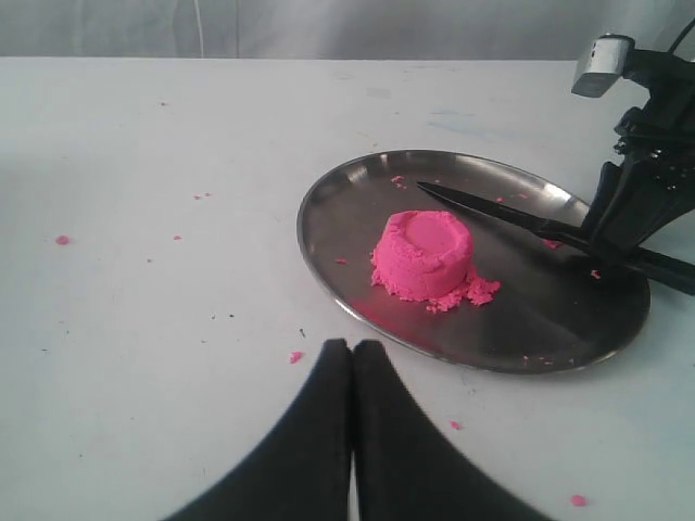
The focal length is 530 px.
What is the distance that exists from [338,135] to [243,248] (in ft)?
0.784

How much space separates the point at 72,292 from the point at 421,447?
33.4 centimetres

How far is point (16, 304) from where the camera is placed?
337 mm

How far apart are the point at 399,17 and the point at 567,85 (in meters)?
0.285

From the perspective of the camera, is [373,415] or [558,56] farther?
[558,56]

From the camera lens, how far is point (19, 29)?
2.473 feet

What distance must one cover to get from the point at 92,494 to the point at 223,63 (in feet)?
2.051

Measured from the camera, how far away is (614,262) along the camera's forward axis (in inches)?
15.27

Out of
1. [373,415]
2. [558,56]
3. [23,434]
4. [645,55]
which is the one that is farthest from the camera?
[558,56]

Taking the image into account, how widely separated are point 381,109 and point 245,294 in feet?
1.286

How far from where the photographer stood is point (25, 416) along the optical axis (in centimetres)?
27.5

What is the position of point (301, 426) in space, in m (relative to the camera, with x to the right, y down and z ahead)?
(-0.007, 0.029, 0.081)

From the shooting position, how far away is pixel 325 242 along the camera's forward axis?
404 millimetres

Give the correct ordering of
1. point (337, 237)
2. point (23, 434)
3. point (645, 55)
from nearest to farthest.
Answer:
point (23, 434), point (645, 55), point (337, 237)

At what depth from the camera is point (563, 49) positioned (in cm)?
96.2

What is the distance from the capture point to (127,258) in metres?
0.385

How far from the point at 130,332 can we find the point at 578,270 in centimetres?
33.0

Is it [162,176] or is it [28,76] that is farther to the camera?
[28,76]

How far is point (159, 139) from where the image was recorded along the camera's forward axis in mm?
542

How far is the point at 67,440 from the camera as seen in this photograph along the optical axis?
0.877 feet

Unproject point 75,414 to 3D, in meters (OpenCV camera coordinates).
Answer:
(-0.140, 0.092, 0.280)

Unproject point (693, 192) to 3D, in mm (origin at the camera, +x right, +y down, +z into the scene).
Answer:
(220, -28, 342)
